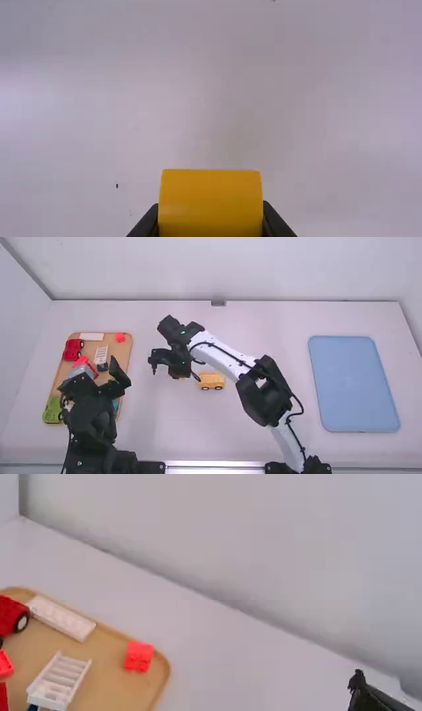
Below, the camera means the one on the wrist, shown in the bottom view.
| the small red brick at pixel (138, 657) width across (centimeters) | 3.3 |
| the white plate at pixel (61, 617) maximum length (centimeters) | 9.9 |
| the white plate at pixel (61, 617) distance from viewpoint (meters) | 0.490 |
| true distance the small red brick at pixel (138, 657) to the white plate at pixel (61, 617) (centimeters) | 12.5 |
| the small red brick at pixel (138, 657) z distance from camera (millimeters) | 445 |
